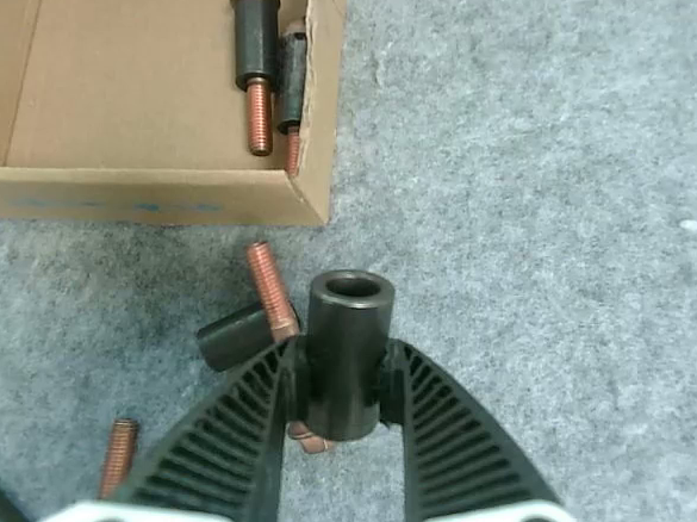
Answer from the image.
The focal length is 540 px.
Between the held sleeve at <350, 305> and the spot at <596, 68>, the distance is 15.5 centimeters.
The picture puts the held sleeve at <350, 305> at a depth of 11.2 centimeters.
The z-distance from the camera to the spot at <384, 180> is 21.1 centimeters.
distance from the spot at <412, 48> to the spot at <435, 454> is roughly 17.7 centimeters
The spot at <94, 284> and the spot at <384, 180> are 12.7 centimeters apart.
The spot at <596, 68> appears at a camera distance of 20.3 centimeters.
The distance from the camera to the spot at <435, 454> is 9.0 centimeters.
